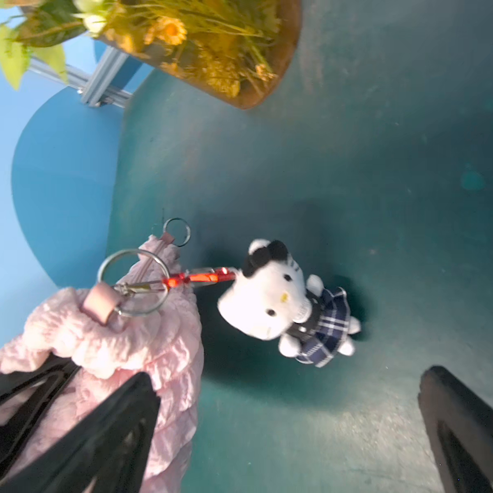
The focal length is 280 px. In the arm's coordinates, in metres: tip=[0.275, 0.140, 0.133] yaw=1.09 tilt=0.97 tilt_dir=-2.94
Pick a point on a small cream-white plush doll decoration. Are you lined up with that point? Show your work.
Small cream-white plush doll decoration: pixel (279, 299)
Where the gripper would land if lowered straight down: (419, 347)
Offset right in the image: about -0.067 m
Offset up in the image: about 0.029 m
Image right, in the arm's axes = (cos(yaw), sin(yaw)) = (cos(1.09), sin(1.09)) = (0.462, 0.887)
Image up, in the arm's axes = (-sin(yaw), cos(yaw)) = (-0.887, 0.462)
Move = offset right * image right + offset up * image up = -0.067 * (0.462, 0.887) + 0.029 * (-0.887, 0.462) = (-0.057, -0.046) m
Target = tip + move = (0.275, 0.140) + (-0.057, -0.046) = (0.218, 0.094) m
Distance to move = sqrt((-0.057)^2 + (-0.046)^2) = 0.073 m
Lined up (within 0.02 m)? 0.073 >= 0.02, so no
